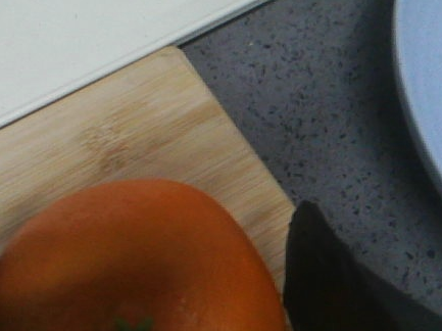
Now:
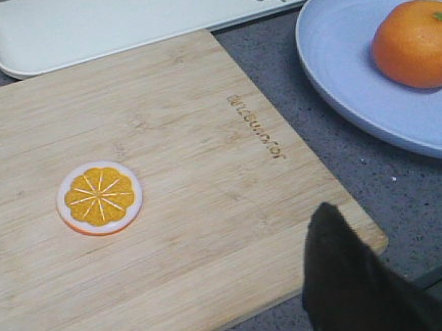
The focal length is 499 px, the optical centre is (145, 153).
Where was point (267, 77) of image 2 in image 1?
[322, 159]
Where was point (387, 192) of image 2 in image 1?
out of view
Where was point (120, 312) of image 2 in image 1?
out of view
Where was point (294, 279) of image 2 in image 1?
out of view
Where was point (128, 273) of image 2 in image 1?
out of view
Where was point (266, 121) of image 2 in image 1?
out of view
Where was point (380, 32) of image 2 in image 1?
out of view
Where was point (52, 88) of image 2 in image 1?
out of view
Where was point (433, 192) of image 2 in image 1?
out of view
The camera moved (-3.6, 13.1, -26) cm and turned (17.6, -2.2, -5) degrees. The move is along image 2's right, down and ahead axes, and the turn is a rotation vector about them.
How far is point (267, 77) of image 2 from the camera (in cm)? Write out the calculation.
In image 1: (322, 159)
Lens distortion: small
With the camera's turn undone = (322, 159) rotated by (-17.6, 2.2, 5) degrees = (347, 337)
Parallax in y = 337 − 77 = 260 px
Pixels from centre = 337 − 153 = 184 px
Depth = (focal length × move down − pixels from centre × move ahead) ÷ parallax = (499 × 13.1 − 184 × (-26)) ÷ 260 = (6536.9 − (-4784)) ÷ 260 = 11320.9 ÷ 260 = 43.5 cm
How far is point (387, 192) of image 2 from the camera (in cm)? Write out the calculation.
In image 1: out of view, so can't triangulate
Depth by eye ≈ 36.2 cm
